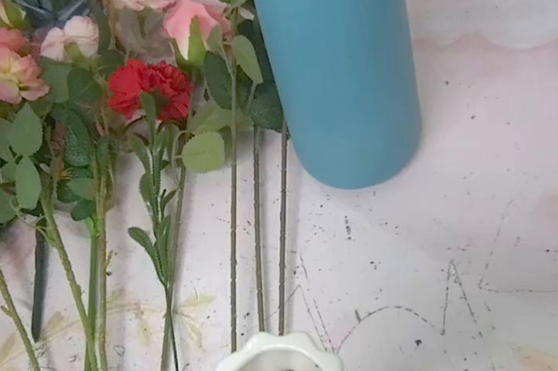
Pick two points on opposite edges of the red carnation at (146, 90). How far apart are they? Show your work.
Physical size: about 6.8 cm
Edges: (109, 90), (190, 91)
Size in pixels = sqrt((190 - 109)^2 + (91 - 90)^2) = 81 px
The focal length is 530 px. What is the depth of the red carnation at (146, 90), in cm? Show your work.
Distance from the camera = focal length * physical size / size in pixels = 530 * 6.8 / 81 = 44.5 cm
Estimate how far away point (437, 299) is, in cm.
35.6
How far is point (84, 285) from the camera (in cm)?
44.5
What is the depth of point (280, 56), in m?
0.32
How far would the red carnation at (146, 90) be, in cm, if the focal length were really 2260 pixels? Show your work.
Distance from the camera = focal length * physical size / size in pixels = 2260 * 6.8 / 81 = 189.7 cm
